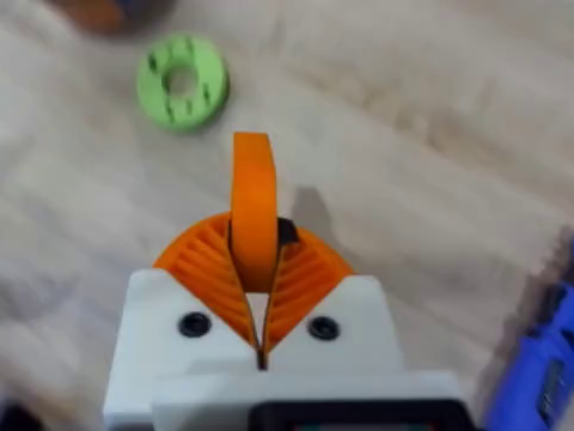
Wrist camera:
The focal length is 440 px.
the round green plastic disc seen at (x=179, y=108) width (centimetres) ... 9
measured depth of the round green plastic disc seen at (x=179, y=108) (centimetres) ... 42
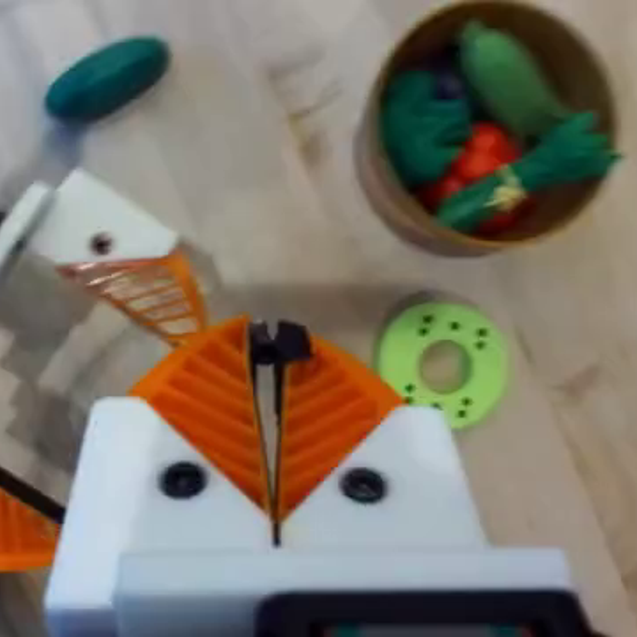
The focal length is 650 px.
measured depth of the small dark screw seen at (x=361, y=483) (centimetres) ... 14
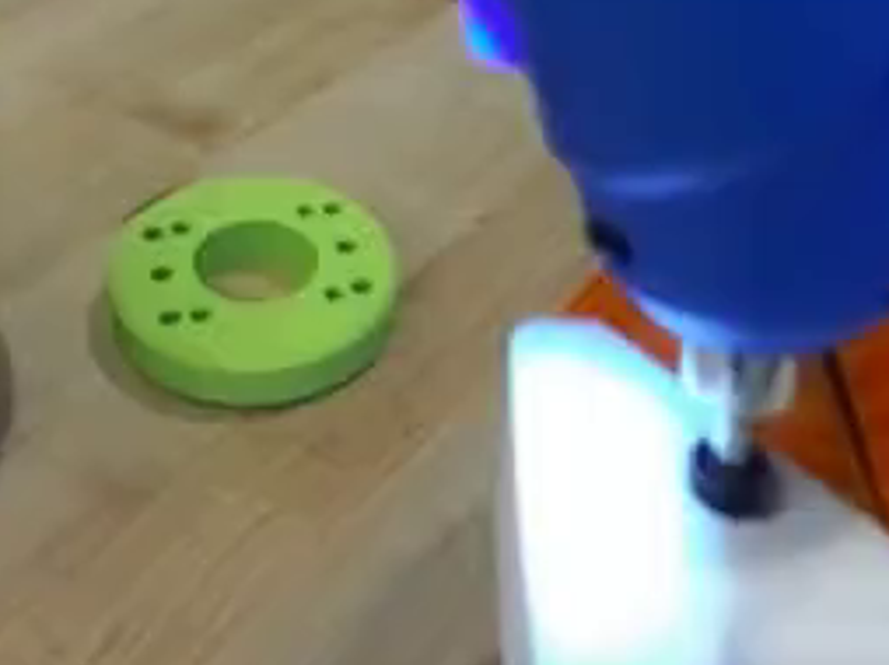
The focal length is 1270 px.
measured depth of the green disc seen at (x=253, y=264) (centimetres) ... 41
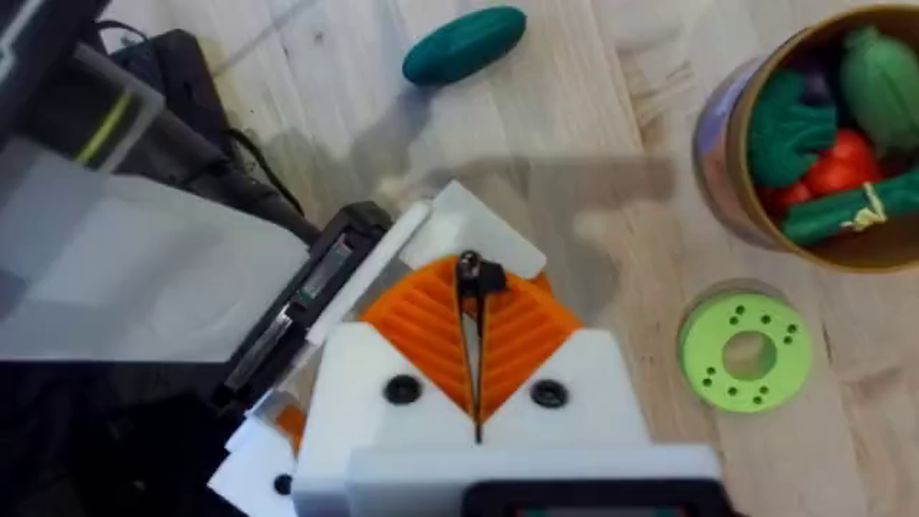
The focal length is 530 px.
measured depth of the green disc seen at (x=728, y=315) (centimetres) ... 37
